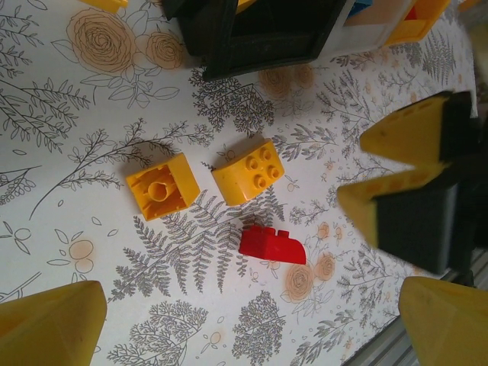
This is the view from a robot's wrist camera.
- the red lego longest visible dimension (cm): 5
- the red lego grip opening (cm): 2
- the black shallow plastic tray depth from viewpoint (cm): 22
